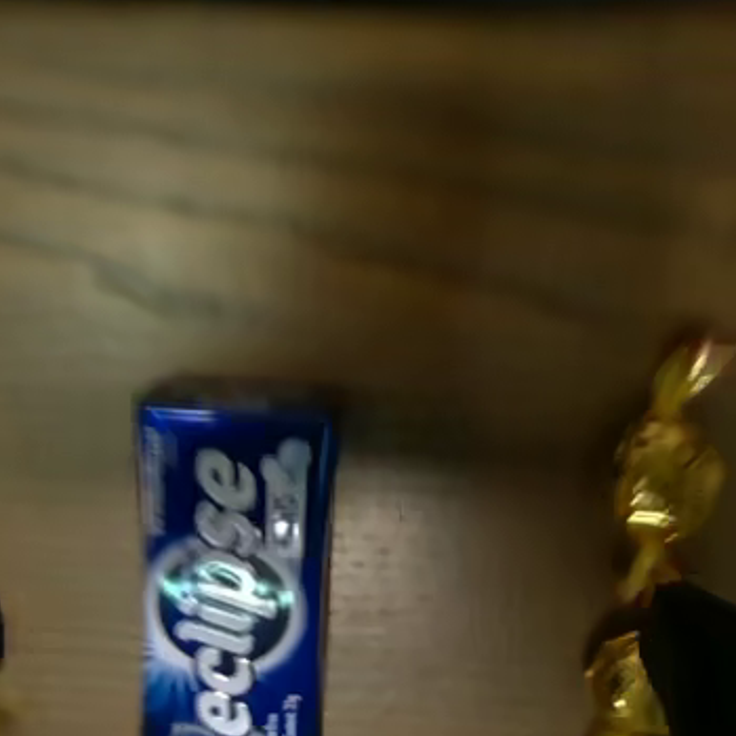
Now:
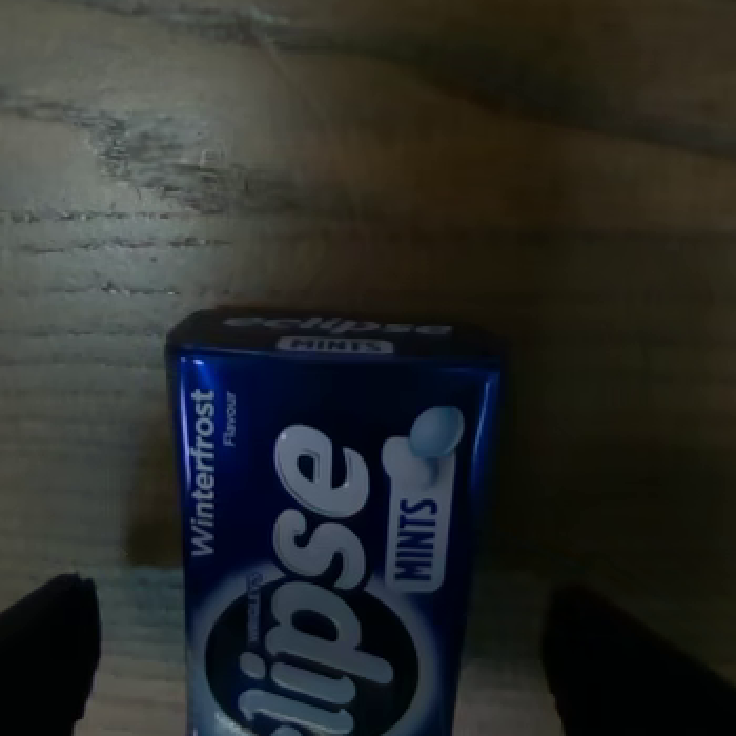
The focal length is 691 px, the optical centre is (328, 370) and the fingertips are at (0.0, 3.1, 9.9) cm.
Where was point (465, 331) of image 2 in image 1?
[317, 392]
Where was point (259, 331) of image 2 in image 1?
[190, 390]
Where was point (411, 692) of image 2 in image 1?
[286, 624]
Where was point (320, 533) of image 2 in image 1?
[225, 518]
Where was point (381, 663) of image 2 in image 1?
[268, 604]
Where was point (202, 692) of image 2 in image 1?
[154, 625]
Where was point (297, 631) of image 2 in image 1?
[214, 583]
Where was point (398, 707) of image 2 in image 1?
[279, 634]
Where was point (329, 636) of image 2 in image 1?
[234, 586]
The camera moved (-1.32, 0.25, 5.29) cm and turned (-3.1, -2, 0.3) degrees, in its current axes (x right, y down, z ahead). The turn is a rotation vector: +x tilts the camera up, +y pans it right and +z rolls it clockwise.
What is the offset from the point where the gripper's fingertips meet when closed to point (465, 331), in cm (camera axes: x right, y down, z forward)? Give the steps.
Same point in image 1: (317, 392)
Lens distortion: small
With the camera's turn undone = (317, 392) rotated by (3.1, 2, -0.3) degrees = (341, 355)
Disparity in x = 341 - 465 = -124 px
Pixels from centre = 341 - 328 = 13 px
Depth = (focal length * move right - pixels from centre * move ahead) / disparity = (691 * (-1.32) - 13 * 5.29) / (-124) = (-912.12 - 68.77) / (-124) = -980.89 / (-124) = 7.9 cm
Right of the camera = (x - centre x) * depth / focal length = (465 - 328) * 7.9 / 691 = 1.6 cm
Down from the camera = (y - centre y) * depth / focal length = (331 - 370) * 7.9 / 691 = -0.4 cm
Offset = (right, down, depth) - fingertips = (1.6, -0.4, 7.9) - (0.0, 3.1, 9.9) = (1.6, -3.5, -2.0) cm
Between the fingers? no
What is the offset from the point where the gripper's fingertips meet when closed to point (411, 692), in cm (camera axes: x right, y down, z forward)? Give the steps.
Same point in image 1: (286, 624)
Lens distortion: small
With the camera's turn undone = (286, 624) rotated by (3.1, 2, -0.3) degrees = (312, 582)
Disparity in y = 582 - 692 = -110 px
Pixels from centre = 582 - 370 = 212 px
Depth = (focal length * move down - pixels from centre * move ahead) / disparity = (691 * 0.25 - 212 * 5.29) / (-110) = (172.75 - 1121.48) / (-110) = -948.73 / (-110) = 8.6 cm
Right of the camera = (x - centre x) * depth / focal length = (411 - 328) * 8.6 / 691 = 1.0 cm
Down from the camera = (y - centre y) * depth / focal length = (692 - 370) * 8.6 / 691 = 4.0 cm
Offset = (right, down, depth) - fingertips = (1.0, 4.0, 8.6) - (0.0, 3.1, 9.9) = (1.0, 0.9, -1.3) cm
Between the fingers? yes
